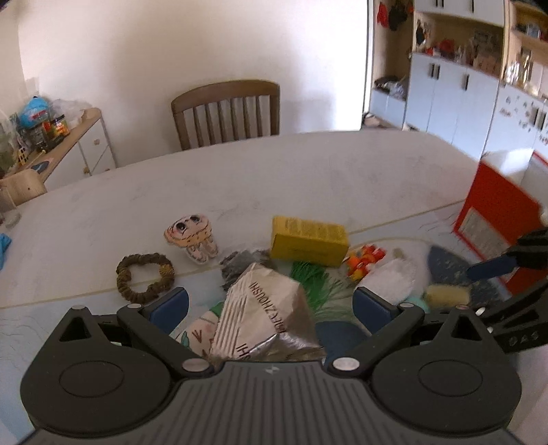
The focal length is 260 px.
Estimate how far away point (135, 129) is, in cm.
95.0
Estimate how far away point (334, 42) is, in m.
0.96
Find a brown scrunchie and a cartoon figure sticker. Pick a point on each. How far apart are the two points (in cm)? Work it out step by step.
Brown scrunchie: pixel (145, 277), depth ~ 24.6 cm
Cartoon figure sticker: pixel (192, 238), depth ~ 25.2 cm
Difference in the image plane ~ 6.9 cm
Depth difference = 25.2 - 24.6 = 0.6 cm
Distance = sqrt(difference in the image plane**2 + depth difference**2) = sqrt(6.9**2 + 0.6**2) = 6.9 cm
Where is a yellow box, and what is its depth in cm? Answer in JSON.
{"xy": [308, 241], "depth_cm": 22.9}
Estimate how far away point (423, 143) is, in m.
0.49
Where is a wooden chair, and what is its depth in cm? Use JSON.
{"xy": [227, 113], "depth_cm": 100.7}
